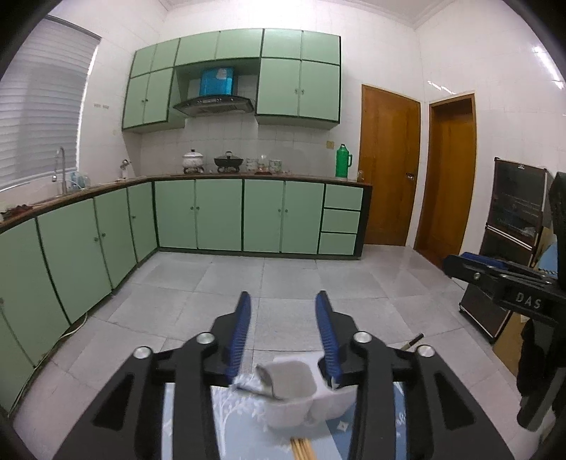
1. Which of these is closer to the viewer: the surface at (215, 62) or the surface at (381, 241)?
Looking at the surface at (215, 62) and the surface at (381, 241), what sits nearer the lens is the surface at (215, 62).
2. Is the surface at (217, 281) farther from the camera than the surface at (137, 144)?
No.
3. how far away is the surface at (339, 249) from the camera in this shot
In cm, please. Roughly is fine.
The scene depth at the surface at (339, 249) is 211 cm.
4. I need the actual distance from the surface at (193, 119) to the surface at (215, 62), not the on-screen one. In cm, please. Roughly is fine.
A straight line from the surface at (193, 119) to the surface at (215, 62) would be 76 cm long.
